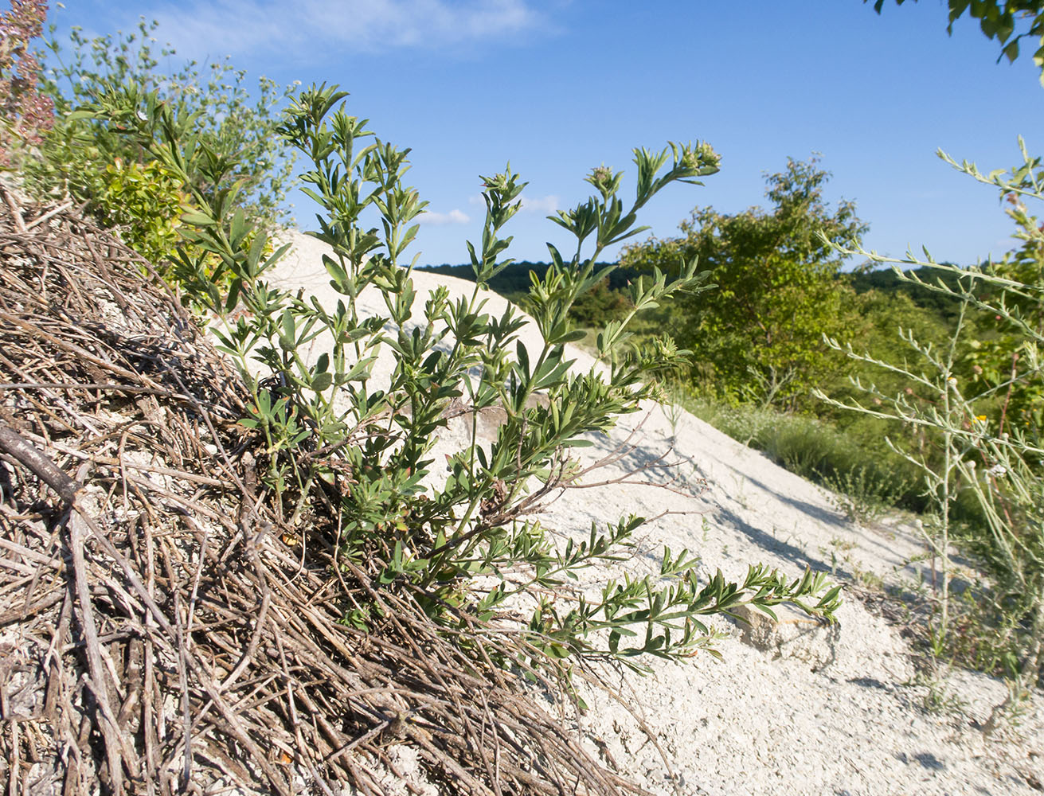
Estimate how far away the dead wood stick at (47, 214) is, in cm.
186.7
